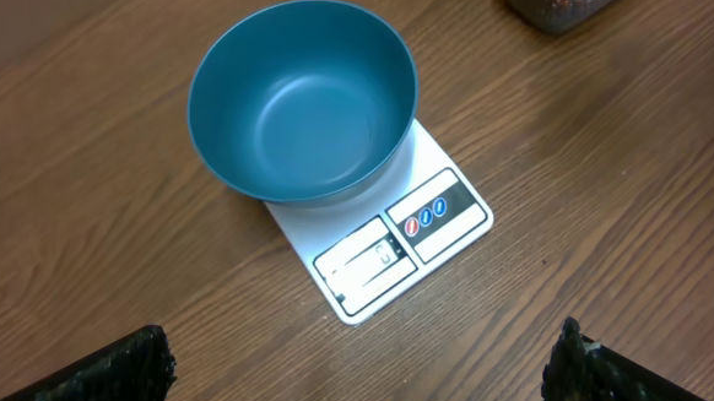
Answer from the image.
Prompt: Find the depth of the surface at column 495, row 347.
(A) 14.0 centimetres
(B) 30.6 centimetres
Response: (B)

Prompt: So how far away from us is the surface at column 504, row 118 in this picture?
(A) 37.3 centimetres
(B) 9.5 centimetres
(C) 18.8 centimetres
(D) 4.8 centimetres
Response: (A)

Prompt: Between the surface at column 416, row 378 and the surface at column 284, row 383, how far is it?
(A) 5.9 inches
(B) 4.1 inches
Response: (B)

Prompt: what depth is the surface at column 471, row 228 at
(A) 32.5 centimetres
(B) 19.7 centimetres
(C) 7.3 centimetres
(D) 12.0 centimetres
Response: (A)

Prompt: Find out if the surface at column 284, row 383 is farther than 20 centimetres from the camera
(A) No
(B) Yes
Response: (B)

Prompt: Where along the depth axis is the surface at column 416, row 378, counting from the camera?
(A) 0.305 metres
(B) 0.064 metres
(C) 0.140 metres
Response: (A)

